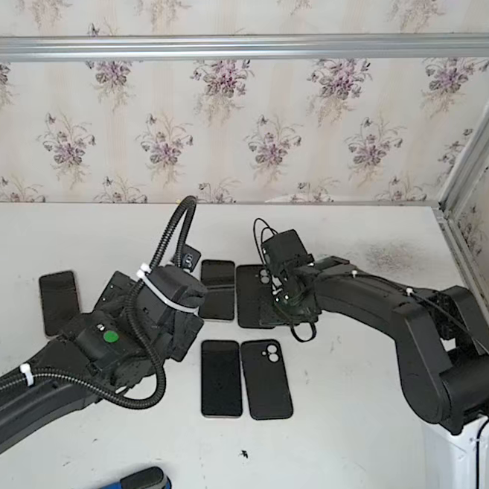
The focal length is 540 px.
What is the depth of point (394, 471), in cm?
86.1
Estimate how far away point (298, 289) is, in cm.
77.7
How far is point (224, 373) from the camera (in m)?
0.96
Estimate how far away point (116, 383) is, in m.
0.55
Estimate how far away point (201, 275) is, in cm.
110.3
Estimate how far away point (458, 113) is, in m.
1.12
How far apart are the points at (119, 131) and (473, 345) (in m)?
0.82
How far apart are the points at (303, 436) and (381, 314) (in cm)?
35.1
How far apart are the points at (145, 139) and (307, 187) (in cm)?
39.1
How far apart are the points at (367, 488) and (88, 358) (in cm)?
56.1
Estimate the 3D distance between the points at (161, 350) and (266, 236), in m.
0.64
